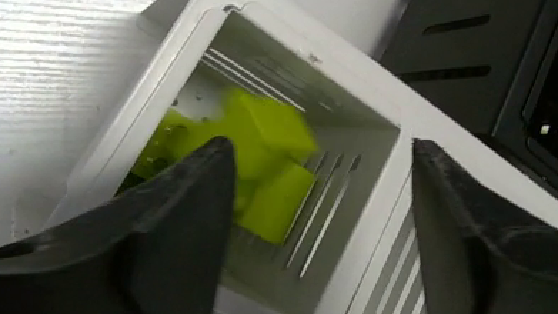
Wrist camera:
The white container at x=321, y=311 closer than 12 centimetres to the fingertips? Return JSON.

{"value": true}

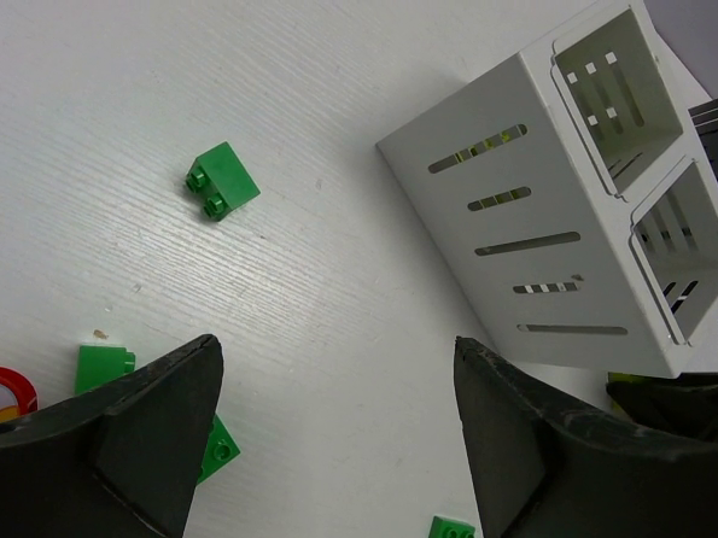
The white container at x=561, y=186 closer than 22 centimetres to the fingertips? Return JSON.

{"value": true}

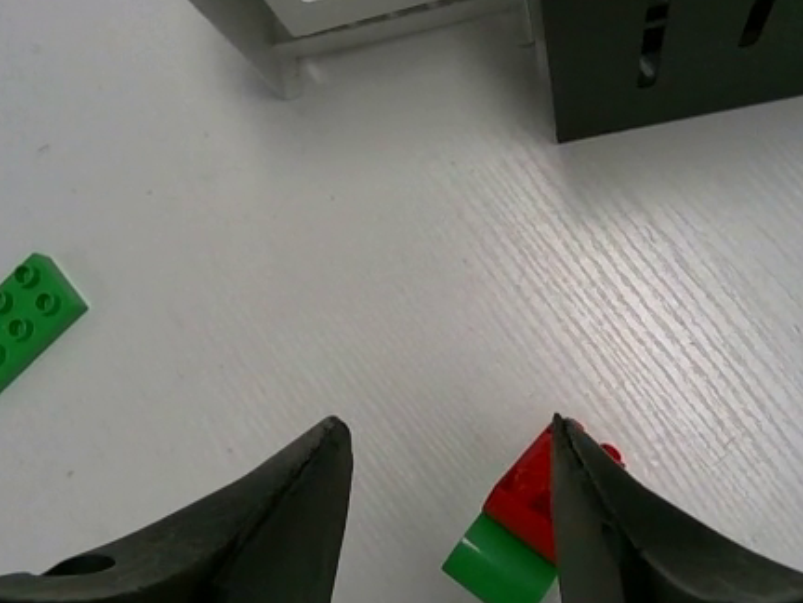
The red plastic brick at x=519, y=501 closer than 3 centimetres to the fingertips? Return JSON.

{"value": false}

